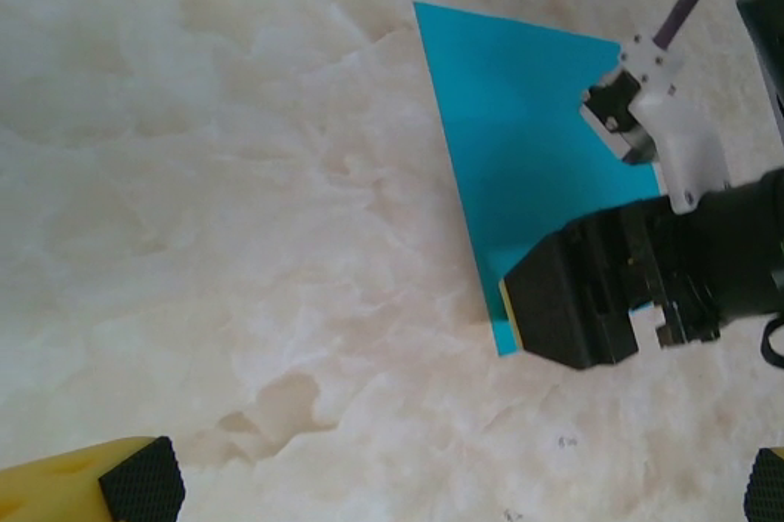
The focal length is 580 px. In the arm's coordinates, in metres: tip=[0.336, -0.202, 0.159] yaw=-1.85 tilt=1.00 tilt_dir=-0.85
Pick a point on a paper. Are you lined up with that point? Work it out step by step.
Paper: at (533, 169)
Going straight down, the gripper lands at: (192, 461)
Error right in the image ≈ 0.168 m
Error up in the image ≈ 0.167 m
Image right, in the arm's axes = (cos(yaw), sin(yaw)) = (cos(-1.85), sin(-1.85)) = (-0.276, -0.961)
Image up, in the arm's axes = (-sin(yaw), cos(yaw)) = (0.961, -0.276)
Move = error right × image right + error up × image up = 0.168 × (-0.276, -0.961) + 0.167 × (0.961, -0.276) = (0.114, -0.208) m
Goal = tip + move = (0.336, -0.202) + (0.114, -0.208) = (0.450, -0.410) m
Length of the move = √(0.114² + (-0.208)²) = 0.237 m
Lined up (within 0.02 m)? 0.237 ≥ 0.02, so no
